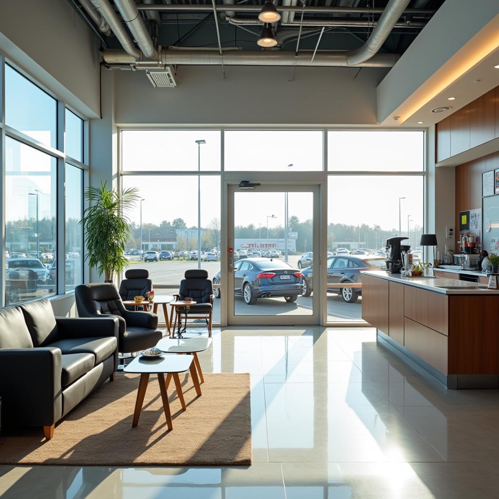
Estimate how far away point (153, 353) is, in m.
3.91
